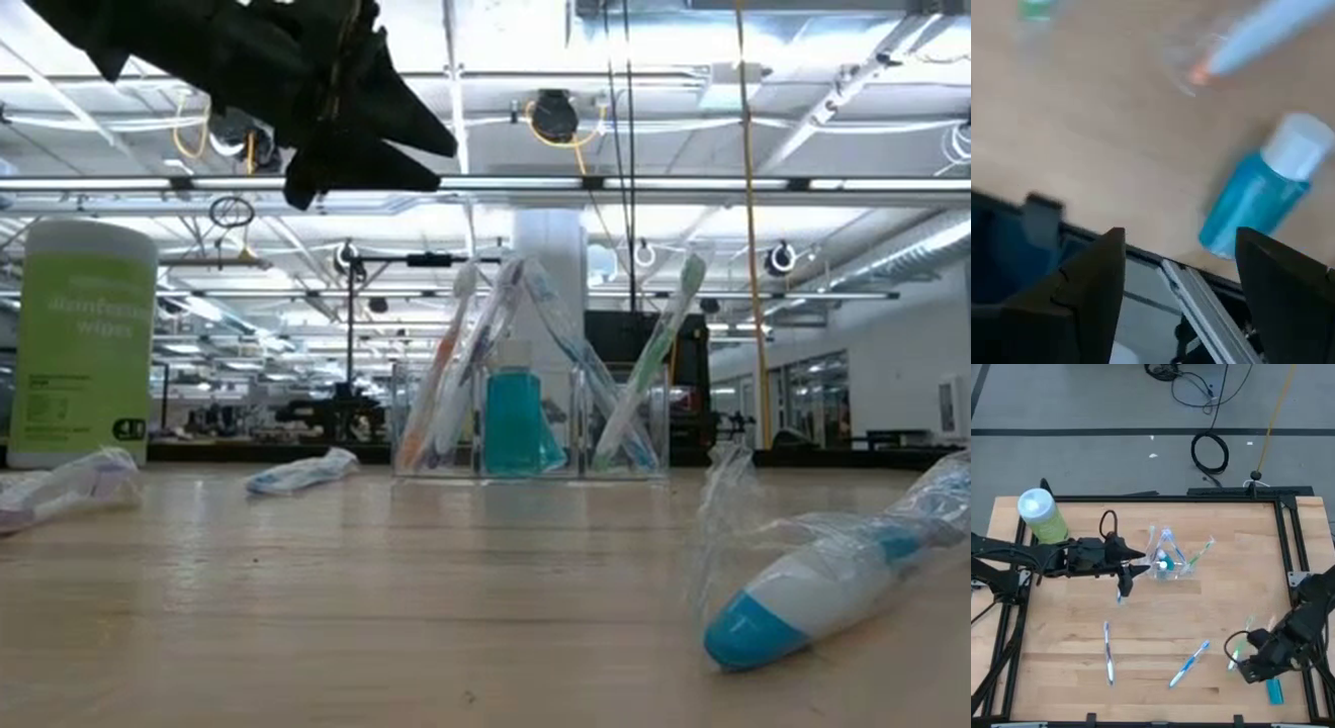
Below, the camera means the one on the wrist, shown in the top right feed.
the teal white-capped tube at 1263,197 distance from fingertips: 8 cm
